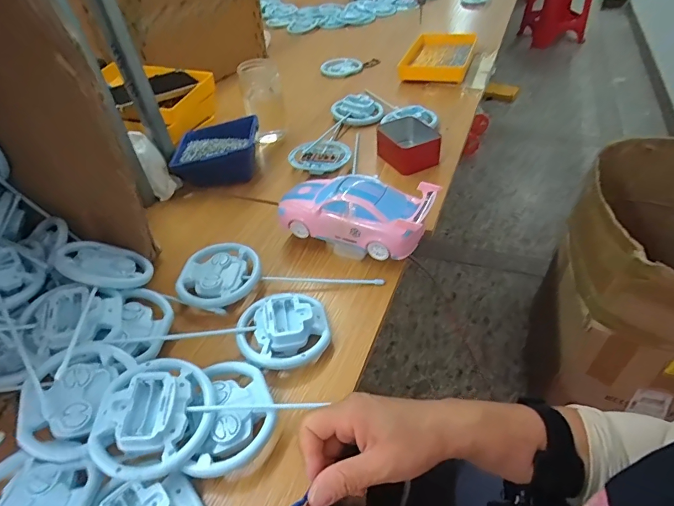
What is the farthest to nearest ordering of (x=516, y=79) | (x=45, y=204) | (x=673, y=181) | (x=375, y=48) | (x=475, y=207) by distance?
1. (x=516, y=79)
2. (x=475, y=207)
3. (x=375, y=48)
4. (x=673, y=181)
5. (x=45, y=204)

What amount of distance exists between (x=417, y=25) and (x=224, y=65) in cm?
50.4

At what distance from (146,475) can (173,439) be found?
0.031 meters

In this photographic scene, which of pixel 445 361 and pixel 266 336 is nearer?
pixel 266 336

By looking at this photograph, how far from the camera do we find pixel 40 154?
515mm

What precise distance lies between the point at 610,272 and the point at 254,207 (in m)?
0.660

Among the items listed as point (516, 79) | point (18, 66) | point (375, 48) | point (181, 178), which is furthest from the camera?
point (516, 79)

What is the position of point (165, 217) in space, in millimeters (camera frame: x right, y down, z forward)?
(-274, -57, 669)

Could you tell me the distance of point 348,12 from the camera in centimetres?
117.0

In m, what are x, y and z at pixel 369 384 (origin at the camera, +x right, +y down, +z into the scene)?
(0.093, 0.370, 1.182)

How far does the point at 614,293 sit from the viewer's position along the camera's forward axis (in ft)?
2.610

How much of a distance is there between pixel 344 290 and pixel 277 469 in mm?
213

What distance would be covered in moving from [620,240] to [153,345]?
798 millimetres

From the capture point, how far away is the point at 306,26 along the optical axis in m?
1.134

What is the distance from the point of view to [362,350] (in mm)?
461

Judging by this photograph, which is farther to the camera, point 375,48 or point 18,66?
point 375,48

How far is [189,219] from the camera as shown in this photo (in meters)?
0.665

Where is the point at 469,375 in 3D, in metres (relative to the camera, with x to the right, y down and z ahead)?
(0.390, 0.360, 1.234)

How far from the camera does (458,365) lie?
125.8 centimetres

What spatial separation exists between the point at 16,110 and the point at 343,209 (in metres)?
0.391

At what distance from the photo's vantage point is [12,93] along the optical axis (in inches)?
18.31

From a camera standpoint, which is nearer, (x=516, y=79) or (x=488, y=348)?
(x=488, y=348)

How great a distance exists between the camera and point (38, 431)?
0.367 meters
